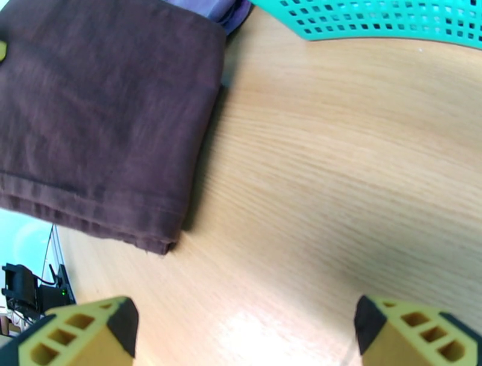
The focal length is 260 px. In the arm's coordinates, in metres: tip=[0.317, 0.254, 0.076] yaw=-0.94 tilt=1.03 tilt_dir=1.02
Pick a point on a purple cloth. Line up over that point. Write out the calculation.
Purple cloth: at (224, 8)
Where the gripper would land: (307, 307)
Error right in the picture ≈ -0.043 m
Error up in the picture ≈ 0.327 m
Picture right, in the arm's axes = (cos(yaw), sin(yaw)) = (cos(-0.94), sin(-0.94)) = (0.590, -0.808)
Picture up, in the arm's axes = (-sin(yaw), cos(yaw)) = (0.808, 0.590)
Move = error right × picture right + error up × picture up = -0.043 × (0.590, -0.808) + 0.327 × (0.808, 0.590) = (0.239, 0.228) m
Target = tip + move = (0.317, 0.254) + (0.239, 0.228) = (0.556, 0.482) m
Length of the move = √(0.239² + 0.228²) = 0.330 m
Lined up to begin with (within 0.02 m)? 0.330 ≥ 0.02, so no
